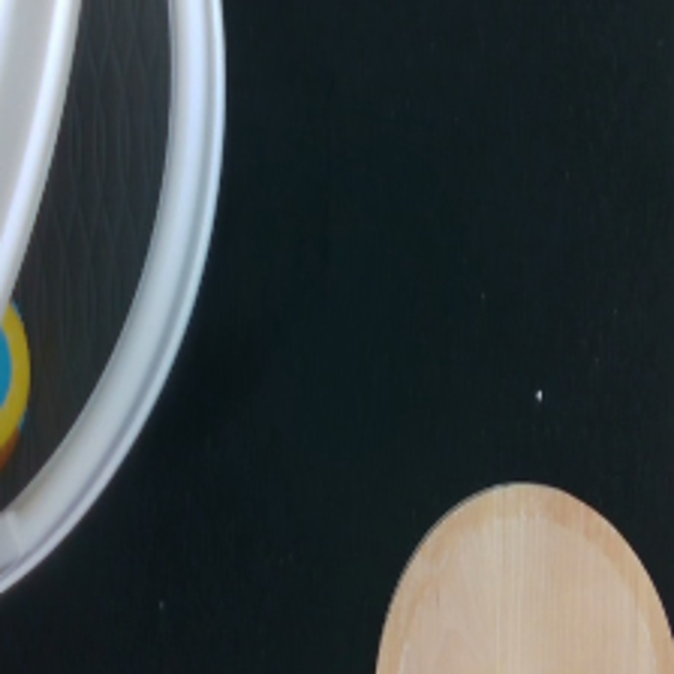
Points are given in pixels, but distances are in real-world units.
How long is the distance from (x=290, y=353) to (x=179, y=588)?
0.255 ft

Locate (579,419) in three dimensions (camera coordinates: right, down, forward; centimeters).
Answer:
(9.5, 2.2, 30.4)

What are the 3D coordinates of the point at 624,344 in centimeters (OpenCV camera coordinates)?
(11.4, 0.2, 30.6)

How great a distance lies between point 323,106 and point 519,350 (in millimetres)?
107

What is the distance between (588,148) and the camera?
31.0 centimetres

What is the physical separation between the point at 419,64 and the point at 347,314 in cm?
7.8

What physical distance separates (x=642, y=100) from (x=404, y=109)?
0.098m

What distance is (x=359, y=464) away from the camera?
30.5 centimetres

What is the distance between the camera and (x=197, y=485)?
30.4 centimetres

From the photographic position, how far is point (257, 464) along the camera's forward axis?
1.000 feet

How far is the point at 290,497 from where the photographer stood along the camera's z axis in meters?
0.304

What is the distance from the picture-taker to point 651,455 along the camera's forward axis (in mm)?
304

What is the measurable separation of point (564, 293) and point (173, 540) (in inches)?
6.87

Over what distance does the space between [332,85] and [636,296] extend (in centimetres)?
14.0

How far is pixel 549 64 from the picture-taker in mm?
312

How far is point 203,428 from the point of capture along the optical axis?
1.002 ft

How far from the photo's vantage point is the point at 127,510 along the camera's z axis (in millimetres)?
303

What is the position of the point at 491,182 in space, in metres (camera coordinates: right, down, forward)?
(0.061, -0.044, 0.312)
